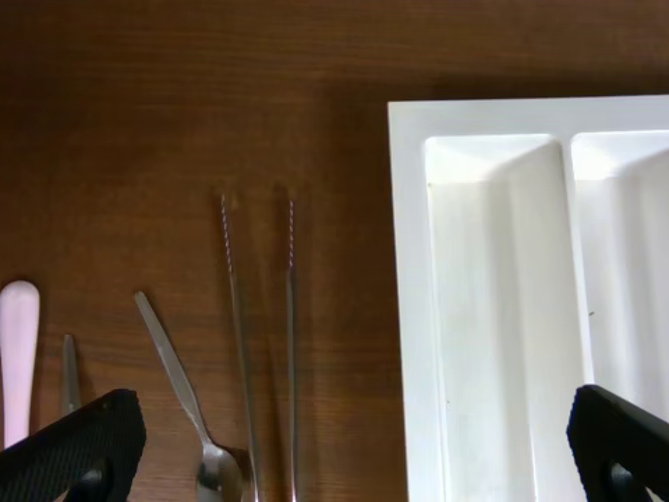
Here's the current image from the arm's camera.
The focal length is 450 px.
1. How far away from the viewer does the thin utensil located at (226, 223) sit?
28 centimetres.
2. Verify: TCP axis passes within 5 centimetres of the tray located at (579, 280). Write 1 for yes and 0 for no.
0
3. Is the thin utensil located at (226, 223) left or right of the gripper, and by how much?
Left 8 centimetres.
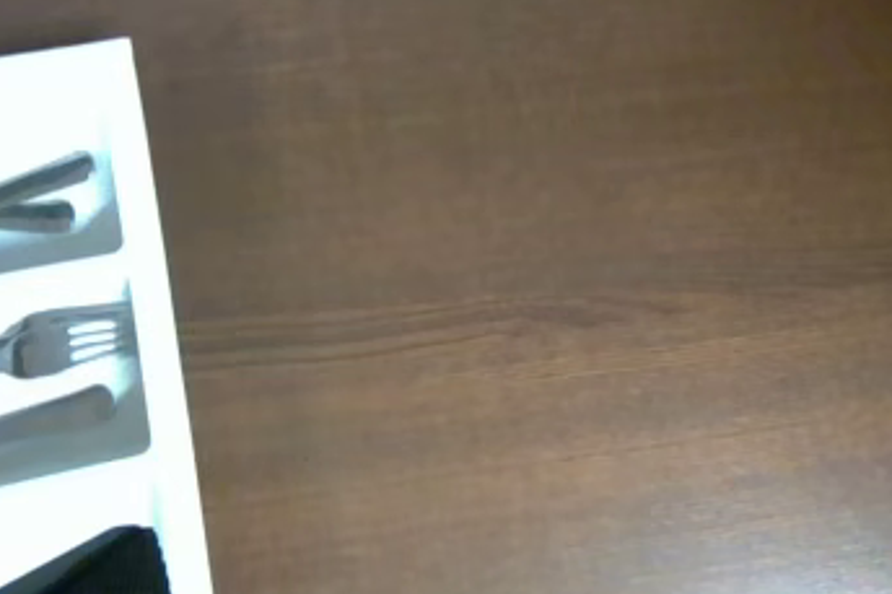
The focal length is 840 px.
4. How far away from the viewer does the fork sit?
45 centimetres.
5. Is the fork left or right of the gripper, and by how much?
Left 27 centimetres.
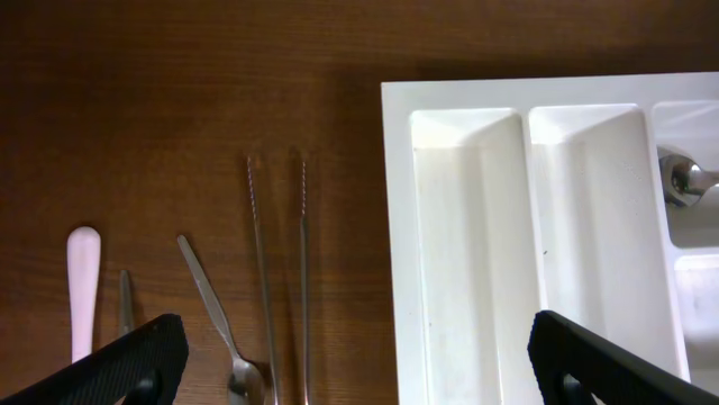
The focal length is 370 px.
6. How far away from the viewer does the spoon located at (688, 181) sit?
27 centimetres.
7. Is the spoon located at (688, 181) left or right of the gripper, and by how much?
Right 24 centimetres.
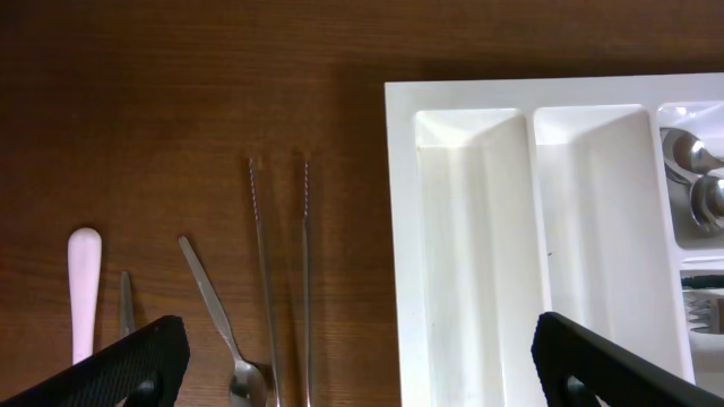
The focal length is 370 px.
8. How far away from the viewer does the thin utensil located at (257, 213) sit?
27 centimetres.
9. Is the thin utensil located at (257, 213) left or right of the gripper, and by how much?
Left 8 centimetres.
